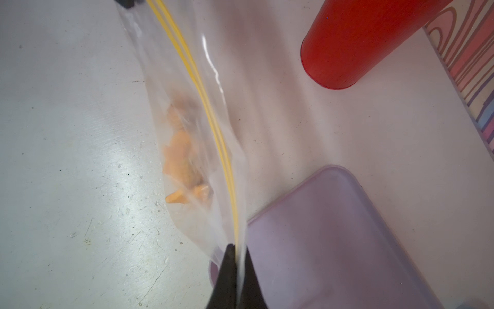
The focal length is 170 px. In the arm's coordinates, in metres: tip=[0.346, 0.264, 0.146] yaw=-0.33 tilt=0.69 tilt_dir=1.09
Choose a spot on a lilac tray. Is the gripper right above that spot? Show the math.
Lilac tray: pixel (330, 259)
Where the gripper would land: (228, 219)
Gap right in the image ≈ 0.137 m
Gap up in the image ≈ -0.049 m
Image right, in the arm's axes = (cos(yaw), sin(yaw)) = (cos(-0.33), sin(-0.33)) = (0.946, -0.324)
Image up, in the arm's axes = (-sin(yaw), cos(yaw)) = (0.324, 0.946)
Move = gap right × image right + gap up × image up = 0.137 × (0.946, -0.324) + (-0.049) × (0.324, 0.946) = (0.114, -0.091) m
New position = tip + move = (0.346, 0.264) + (0.114, -0.091) = (0.460, 0.173) m
Length of the move = √(0.114² + (-0.091)²) = 0.146 m
Lined up (within 0.02 m)? 0.146 ≥ 0.02, so no
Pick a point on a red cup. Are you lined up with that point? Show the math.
Red cup: pixel (357, 30)
Where the gripper would land: (228, 219)
Gap right in the image ≈ 0.134 m
Gap up in the image ≈ 0.194 m
Image right, in the arm's axes = (cos(yaw), sin(yaw)) = (cos(-0.33), sin(-0.33)) = (0.946, -0.324)
Image up, in the arm's axes = (-sin(yaw), cos(yaw)) = (0.324, 0.946)
Move = gap right × image right + gap up × image up = 0.134 × (0.946, -0.324) + 0.194 × (0.324, 0.946) = (0.190, 0.140) m
New position = tip + move = (0.346, 0.264) + (0.190, 0.140) = (0.536, 0.404) m
Length of the move = √(0.190² + 0.140²) = 0.236 m
Lined up (within 0.02 m)? 0.236 ≥ 0.02, so no
